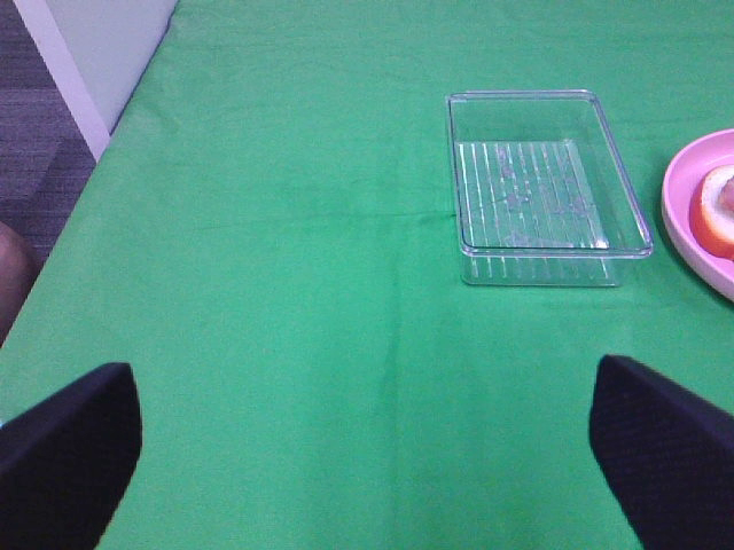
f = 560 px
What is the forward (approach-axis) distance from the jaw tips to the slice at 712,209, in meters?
Estimated 0.329 meters.
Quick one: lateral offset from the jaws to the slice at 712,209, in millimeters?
From here, 280 millimeters right.
